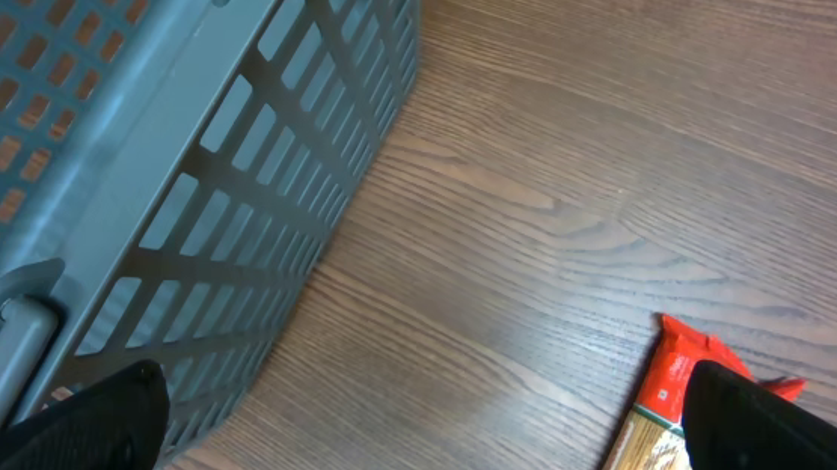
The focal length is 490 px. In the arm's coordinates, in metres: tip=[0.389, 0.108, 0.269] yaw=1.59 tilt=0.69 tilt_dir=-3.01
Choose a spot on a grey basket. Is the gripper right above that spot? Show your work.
Grey basket: at (172, 91)
Spot straight below the gripper: (452, 345)
Gap right in the picture ~ -0.072 m
Gap up in the picture ~ 0.076 m
Picture right, in the arm's axes = (cos(yaw), sin(yaw)) = (cos(1.59), sin(1.59)) = (-0.019, 1.000)
Picture up, in the arm's axes = (-sin(yaw), cos(yaw)) = (-1.000, -0.019)
Move = gap right * picture right + gap up * picture up = -0.072 * (-0.019, 1.000) + 0.076 * (-1.000, -0.019) = (-0.075, -0.073) m
Target = tip + move = (0.389, 0.108) + (-0.075, -0.073) = (0.314, 0.035) m
Length of the move = sqrt((-0.075)**2 + (-0.073)**2) = 0.105 m
Lined up (within 0.02 m)? 0.105 >= 0.02, so no
